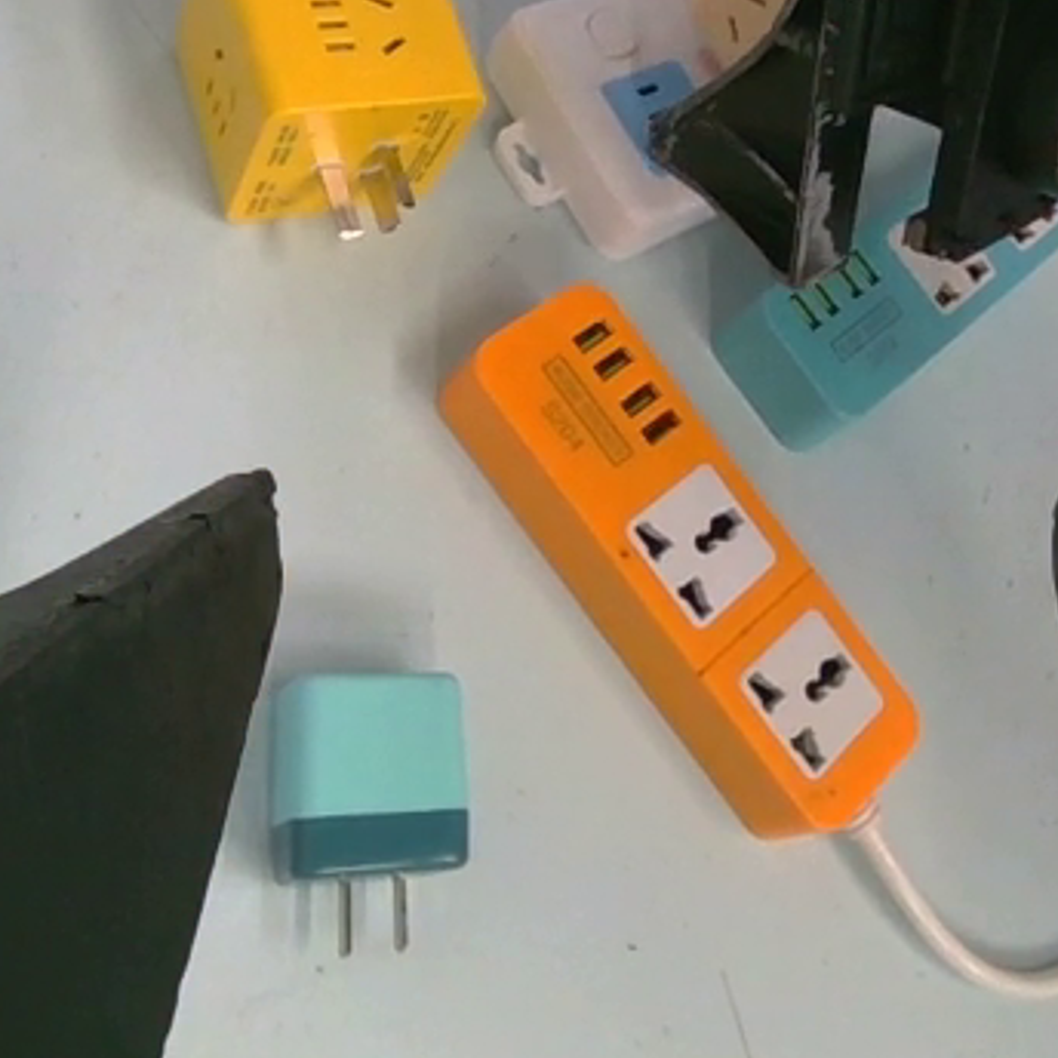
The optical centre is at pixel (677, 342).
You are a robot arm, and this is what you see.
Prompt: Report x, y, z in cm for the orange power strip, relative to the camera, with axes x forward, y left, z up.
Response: [35.0, -0.1, -5.8]

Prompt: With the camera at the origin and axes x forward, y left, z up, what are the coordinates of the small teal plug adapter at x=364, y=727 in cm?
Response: [29.9, 7.1, -8.7]

